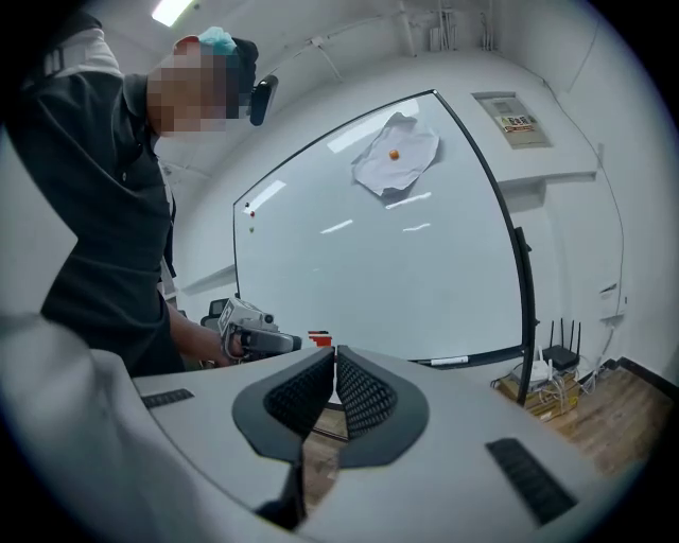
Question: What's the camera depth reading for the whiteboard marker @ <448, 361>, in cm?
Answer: 36.5 cm

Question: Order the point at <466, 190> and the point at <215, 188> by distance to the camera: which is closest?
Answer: The point at <466, 190>

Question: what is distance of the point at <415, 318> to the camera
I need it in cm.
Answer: 42.8 cm

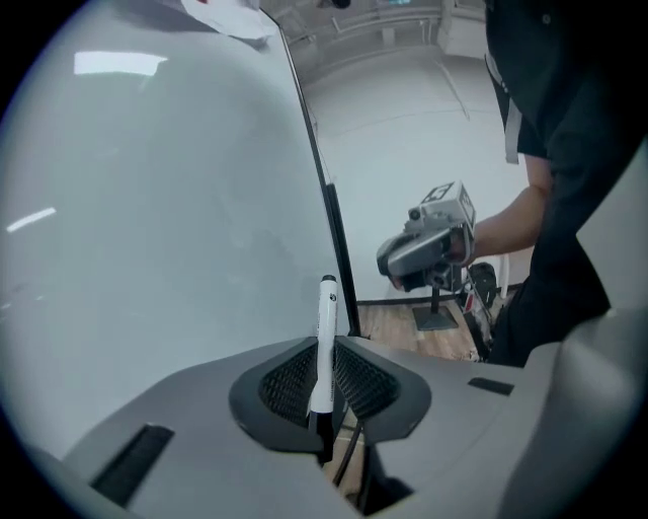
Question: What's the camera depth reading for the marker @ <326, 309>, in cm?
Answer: 11.3 cm

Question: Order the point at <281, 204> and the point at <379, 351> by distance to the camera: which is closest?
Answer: The point at <379, 351>

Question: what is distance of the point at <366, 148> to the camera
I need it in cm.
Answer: 140.9 cm

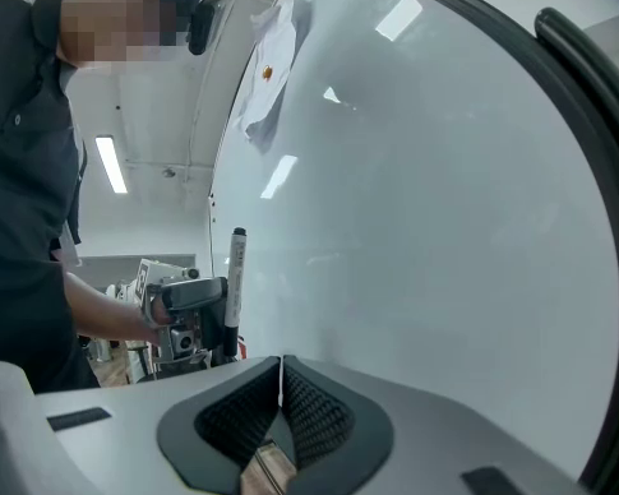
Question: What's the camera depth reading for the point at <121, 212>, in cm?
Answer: 269.6 cm

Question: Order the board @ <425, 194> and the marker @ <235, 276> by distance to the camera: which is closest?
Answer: The board

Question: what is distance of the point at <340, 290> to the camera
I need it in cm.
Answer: 18.4 cm

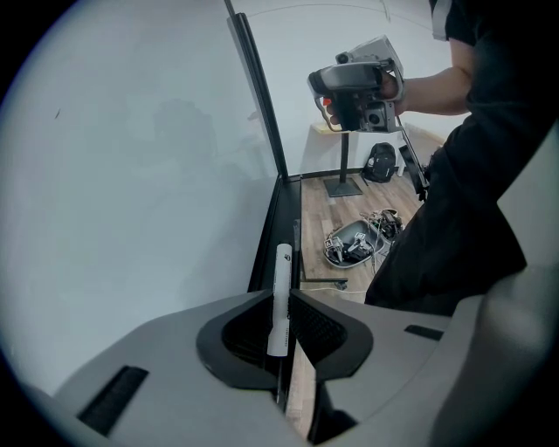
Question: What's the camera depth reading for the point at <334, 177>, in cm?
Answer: 166.4 cm

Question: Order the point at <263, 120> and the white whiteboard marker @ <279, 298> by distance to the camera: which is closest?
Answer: The white whiteboard marker @ <279, 298>

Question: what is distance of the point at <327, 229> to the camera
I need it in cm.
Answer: 118.0 cm

